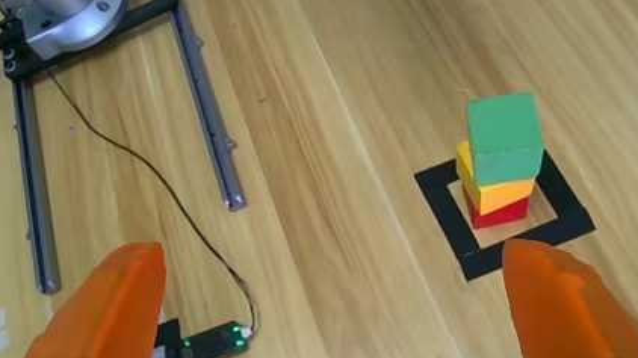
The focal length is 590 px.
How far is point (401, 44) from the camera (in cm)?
54.7
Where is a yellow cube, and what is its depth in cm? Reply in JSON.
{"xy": [495, 197], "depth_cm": 39.7}
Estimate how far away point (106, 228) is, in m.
0.552
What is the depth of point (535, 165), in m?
0.363
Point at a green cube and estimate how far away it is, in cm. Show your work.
Location: (504, 121)
Edges: (498, 97), (511, 180)
Size in the image = √((511 − 498)² + (180 − 97)²) = 84 px
Physical size ≈ 5.3 cm
Distance from the camera = focal length × physical size / size in the image = 590 × 5.3 / 84 = 37.2 cm
